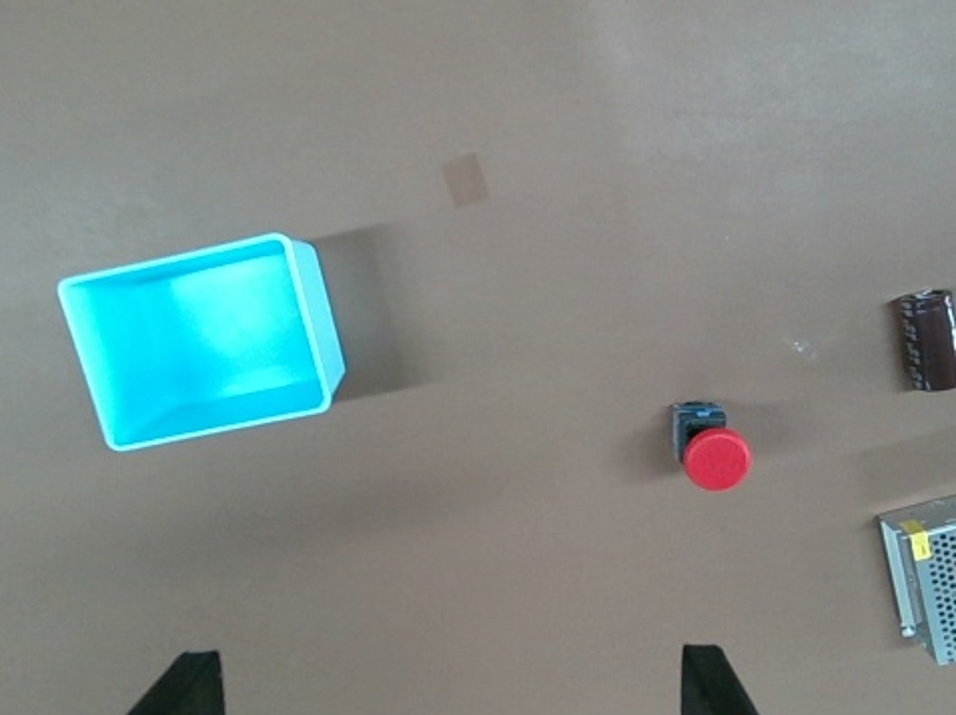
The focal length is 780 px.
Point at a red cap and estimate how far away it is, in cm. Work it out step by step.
Pixel: (720, 455)
Edge pixels: (684, 459), (750, 459)
Size in pixels = 750 - 684 = 66 px
Actual size ≈ 3.9 cm
Distance = focal length * actual size / size in pixels = 780 * 3.9 / 66 = 46.1 cm
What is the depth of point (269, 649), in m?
0.58
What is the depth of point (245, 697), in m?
0.59
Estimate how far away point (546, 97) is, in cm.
48.8
